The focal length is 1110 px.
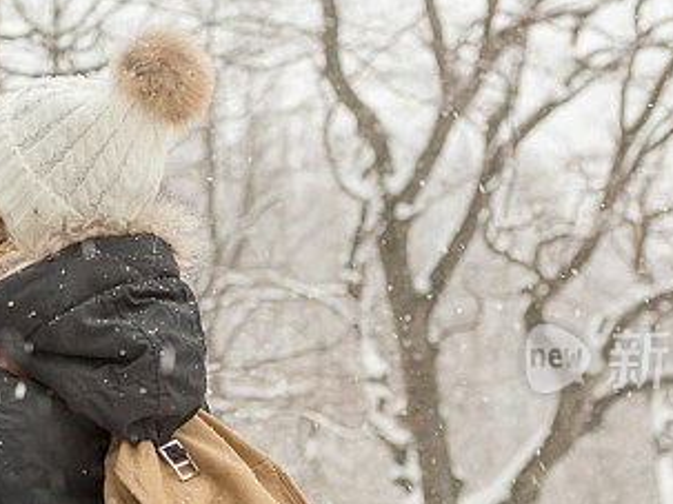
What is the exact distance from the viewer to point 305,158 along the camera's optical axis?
485 inches

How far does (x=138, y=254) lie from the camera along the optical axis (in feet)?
4.40

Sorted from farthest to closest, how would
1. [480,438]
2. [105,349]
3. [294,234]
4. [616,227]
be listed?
[480,438] → [294,234] → [616,227] → [105,349]

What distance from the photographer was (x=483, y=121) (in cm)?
961

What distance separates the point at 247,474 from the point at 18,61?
7.87 meters

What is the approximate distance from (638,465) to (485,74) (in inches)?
389

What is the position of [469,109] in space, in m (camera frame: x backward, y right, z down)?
(-9.54, 1.04, -1.13)

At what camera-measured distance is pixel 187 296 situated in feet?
4.57

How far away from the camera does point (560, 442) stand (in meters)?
9.43

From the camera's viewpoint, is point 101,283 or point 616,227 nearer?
point 101,283

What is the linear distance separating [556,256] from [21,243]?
855 cm

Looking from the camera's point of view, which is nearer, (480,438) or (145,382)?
(145,382)

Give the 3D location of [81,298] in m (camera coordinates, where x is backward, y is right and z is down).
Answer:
(-1.26, -0.29, 0.05)

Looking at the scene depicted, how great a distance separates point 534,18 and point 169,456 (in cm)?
805

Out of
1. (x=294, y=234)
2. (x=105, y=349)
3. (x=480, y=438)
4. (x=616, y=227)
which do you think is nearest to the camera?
(x=105, y=349)

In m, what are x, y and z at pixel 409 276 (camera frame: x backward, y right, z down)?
(-10.01, 0.61, 0.22)

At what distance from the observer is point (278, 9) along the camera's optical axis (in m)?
9.80

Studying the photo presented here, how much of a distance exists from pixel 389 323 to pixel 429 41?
3175 mm

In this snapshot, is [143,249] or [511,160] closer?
[143,249]

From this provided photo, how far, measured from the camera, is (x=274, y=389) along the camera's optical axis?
11.6 meters

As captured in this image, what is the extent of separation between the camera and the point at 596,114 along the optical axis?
371 inches

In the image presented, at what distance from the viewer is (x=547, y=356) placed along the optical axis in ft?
32.2

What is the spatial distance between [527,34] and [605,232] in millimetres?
1652
